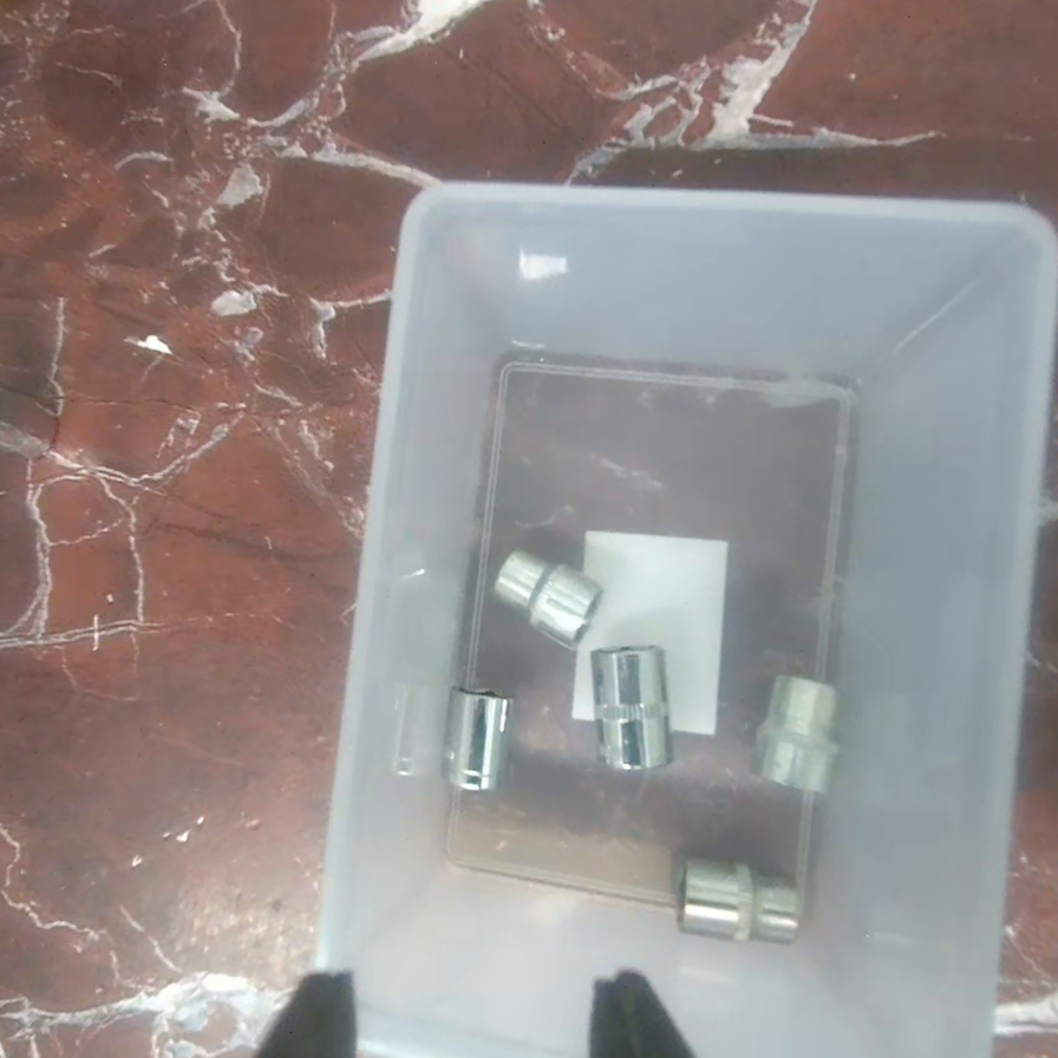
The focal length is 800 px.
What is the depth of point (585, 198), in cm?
14.1
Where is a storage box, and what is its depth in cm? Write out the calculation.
Pixel: (948, 658)
Edges: (352, 639), (1020, 699)
Span in the image = sqrt((1020 - 352)**2 + (699 - 639)**2) = 671 px
Physical span ~ 10.9 cm
Depth = focal length * physical span / span in the image = 800 * 10.9 / 671 = 13.0 cm
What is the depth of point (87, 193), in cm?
23.9
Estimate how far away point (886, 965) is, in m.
0.153
